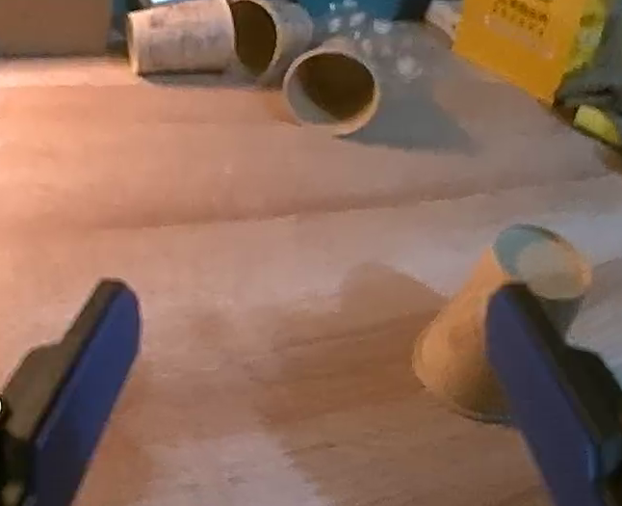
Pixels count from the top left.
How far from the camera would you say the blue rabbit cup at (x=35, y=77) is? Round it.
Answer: No blue rabbit cup in view, so I can't say.
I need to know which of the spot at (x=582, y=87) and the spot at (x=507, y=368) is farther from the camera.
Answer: The spot at (x=582, y=87) is the more distant one.
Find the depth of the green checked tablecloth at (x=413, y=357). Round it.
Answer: I'd need a view that shows the green checked tablecloth, and this one doesn't.
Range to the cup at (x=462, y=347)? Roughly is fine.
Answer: 289 mm or so.
